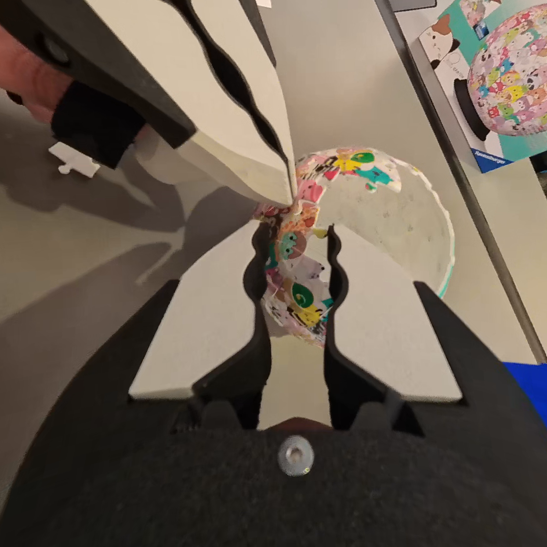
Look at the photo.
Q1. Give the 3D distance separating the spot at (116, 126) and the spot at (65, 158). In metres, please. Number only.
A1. 0.126

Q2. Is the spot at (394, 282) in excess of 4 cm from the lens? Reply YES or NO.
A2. YES.

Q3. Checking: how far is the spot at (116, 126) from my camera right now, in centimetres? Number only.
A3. 10.6

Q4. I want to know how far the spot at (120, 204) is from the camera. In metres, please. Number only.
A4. 0.213

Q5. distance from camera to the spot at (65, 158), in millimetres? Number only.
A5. 201

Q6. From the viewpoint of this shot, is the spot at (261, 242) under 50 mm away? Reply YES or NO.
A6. NO.

